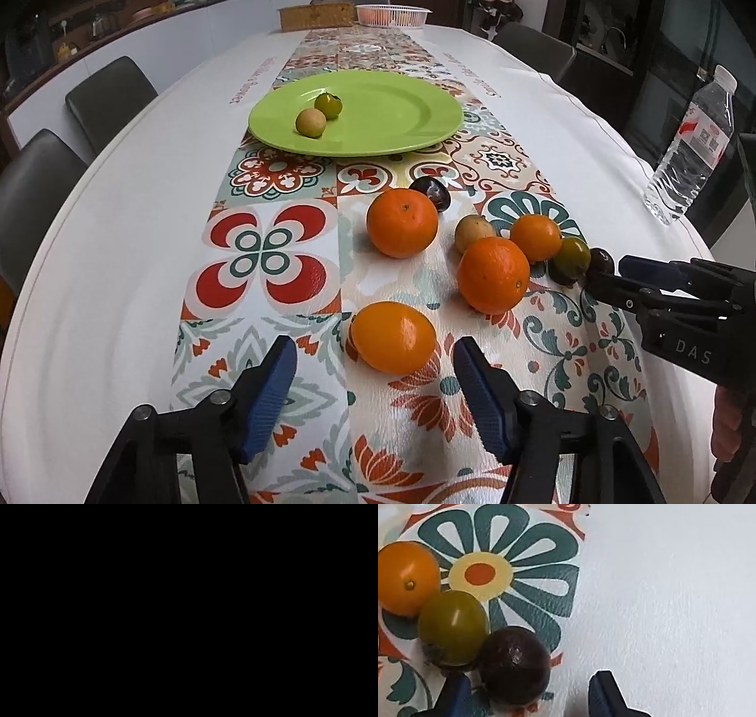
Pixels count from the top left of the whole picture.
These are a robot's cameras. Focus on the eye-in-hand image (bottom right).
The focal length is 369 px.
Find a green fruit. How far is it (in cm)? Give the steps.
Position in the image: (453, 628)
Edge pixels: (417, 628), (489, 628)
Apparent span = 489 - 417 = 72 px
Physical span ~ 2.7 cm
Depth = focal length * physical span / apparent span = 369 * 2.7 / 72 = 13.8 cm
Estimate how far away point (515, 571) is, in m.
0.167
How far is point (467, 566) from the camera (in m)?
0.169
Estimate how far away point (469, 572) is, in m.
0.167
